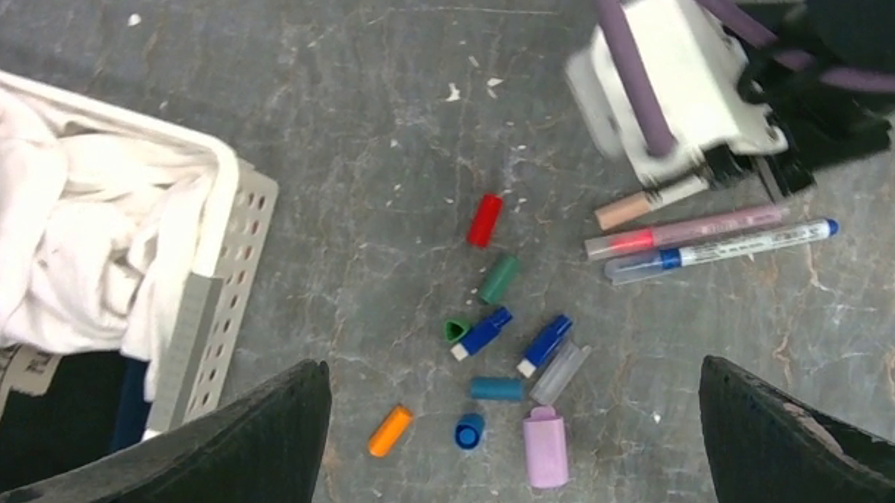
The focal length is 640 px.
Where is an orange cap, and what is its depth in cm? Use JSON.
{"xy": [391, 431], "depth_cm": 37.6}
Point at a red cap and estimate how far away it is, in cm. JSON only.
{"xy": [485, 219], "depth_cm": 37.2}
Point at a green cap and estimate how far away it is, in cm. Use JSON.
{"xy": [500, 281], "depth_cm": 37.1}
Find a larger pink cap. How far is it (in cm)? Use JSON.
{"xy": [545, 447], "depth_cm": 36.3}
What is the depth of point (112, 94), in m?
0.387
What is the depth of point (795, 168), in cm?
23.8
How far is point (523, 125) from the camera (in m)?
0.378
